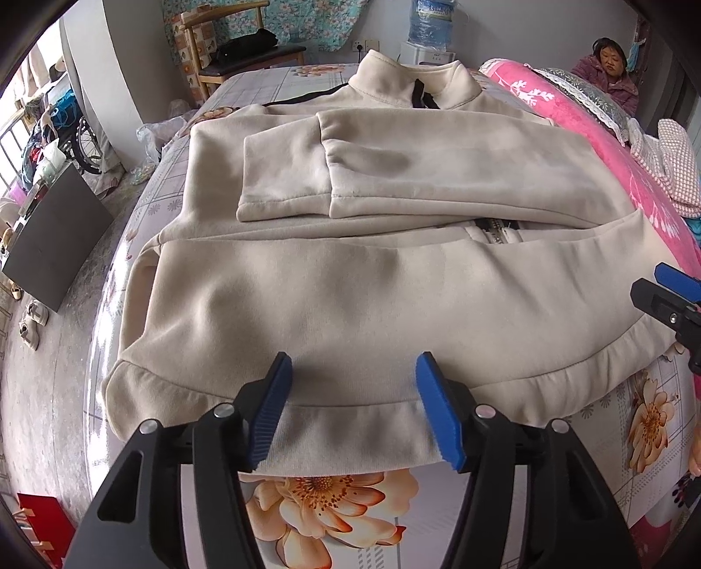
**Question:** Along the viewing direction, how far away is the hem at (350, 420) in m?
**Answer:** 0.109

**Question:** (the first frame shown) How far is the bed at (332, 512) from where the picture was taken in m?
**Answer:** 0.101

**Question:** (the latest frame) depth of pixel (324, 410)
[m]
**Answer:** 0.112

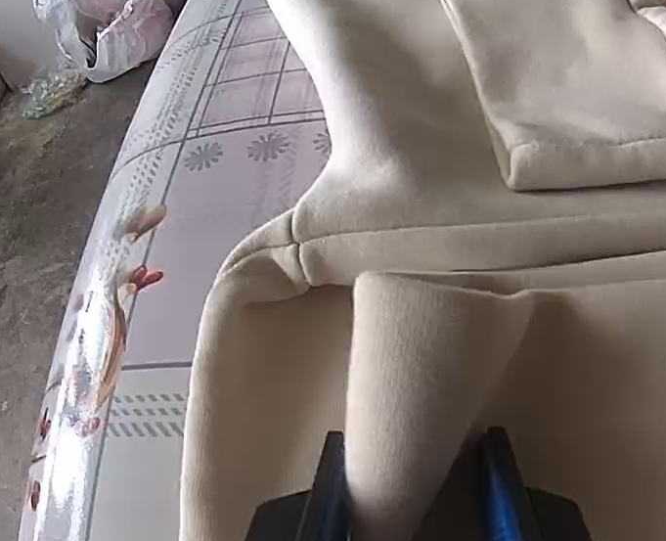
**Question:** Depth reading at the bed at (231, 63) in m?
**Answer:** 0.255

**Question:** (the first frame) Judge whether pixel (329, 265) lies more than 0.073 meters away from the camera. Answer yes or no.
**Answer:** yes

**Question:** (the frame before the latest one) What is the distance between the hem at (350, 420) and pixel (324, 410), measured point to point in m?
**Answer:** 0.012

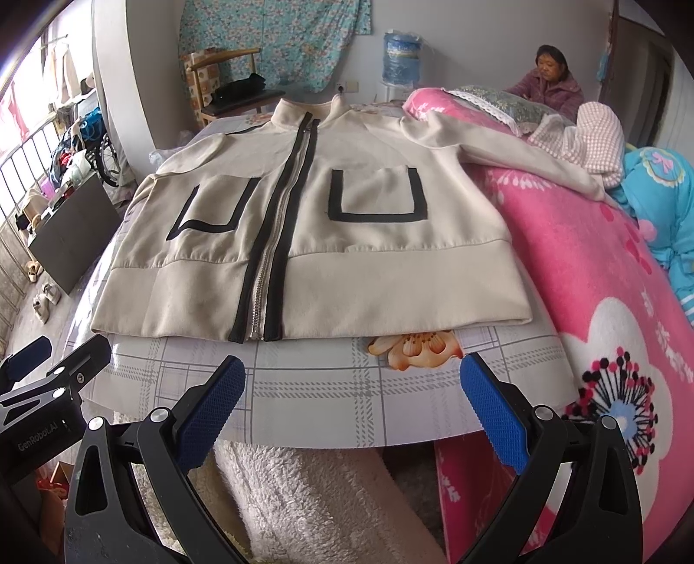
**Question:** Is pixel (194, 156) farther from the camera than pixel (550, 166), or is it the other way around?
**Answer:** pixel (194, 156)

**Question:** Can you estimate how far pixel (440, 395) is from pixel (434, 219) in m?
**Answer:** 0.190

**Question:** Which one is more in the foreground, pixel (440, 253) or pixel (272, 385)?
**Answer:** pixel (272, 385)

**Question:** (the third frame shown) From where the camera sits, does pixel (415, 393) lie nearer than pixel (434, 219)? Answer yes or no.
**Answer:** yes

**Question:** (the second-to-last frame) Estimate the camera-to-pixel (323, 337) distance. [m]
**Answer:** 0.150

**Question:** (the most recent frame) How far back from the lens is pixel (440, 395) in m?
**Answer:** 0.181

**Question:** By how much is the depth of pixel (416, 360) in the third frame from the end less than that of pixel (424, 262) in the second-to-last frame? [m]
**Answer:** 0.029

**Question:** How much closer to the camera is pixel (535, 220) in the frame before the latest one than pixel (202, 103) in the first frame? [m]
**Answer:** 0.983

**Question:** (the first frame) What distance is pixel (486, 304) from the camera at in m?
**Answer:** 0.132

